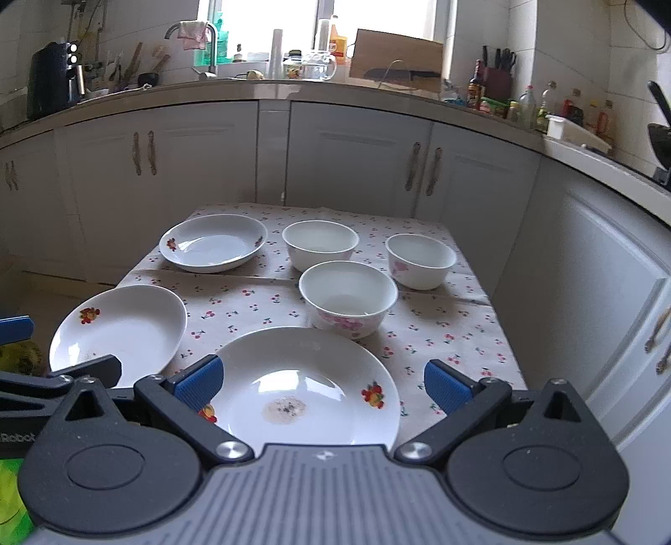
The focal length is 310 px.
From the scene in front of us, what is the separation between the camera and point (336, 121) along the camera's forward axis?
74.1 cm

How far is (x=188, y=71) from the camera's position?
1020 mm

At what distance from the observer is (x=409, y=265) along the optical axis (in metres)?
0.413

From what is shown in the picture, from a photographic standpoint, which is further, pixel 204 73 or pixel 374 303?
pixel 204 73

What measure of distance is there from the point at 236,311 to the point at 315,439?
0.199m

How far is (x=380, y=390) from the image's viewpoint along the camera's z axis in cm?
27.4

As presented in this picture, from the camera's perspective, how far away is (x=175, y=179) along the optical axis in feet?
2.765

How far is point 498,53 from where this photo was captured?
0.865 meters

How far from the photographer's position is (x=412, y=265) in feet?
1.347

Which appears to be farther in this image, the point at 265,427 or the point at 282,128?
the point at 282,128

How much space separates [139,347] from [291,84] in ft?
2.231

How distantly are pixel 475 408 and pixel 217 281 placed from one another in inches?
16.35

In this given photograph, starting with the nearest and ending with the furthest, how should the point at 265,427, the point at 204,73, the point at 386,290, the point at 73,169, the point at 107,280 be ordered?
the point at 265,427, the point at 386,290, the point at 73,169, the point at 204,73, the point at 107,280

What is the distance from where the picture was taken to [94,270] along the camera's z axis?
1.052m

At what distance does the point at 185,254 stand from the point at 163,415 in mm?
473

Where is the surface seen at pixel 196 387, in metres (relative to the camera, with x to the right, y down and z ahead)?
(-0.046, 0.036, 0.102)

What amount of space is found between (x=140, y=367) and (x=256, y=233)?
0.304 m

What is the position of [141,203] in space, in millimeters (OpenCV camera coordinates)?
(-608, -280, 888)

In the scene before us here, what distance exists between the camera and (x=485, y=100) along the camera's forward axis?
0.914 meters

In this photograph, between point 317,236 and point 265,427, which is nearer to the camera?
point 265,427

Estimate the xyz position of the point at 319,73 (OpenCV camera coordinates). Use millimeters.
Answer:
(-13, -573, 697)

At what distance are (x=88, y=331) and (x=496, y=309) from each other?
3.784 feet

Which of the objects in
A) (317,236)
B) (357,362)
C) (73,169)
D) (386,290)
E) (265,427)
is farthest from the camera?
(73,169)
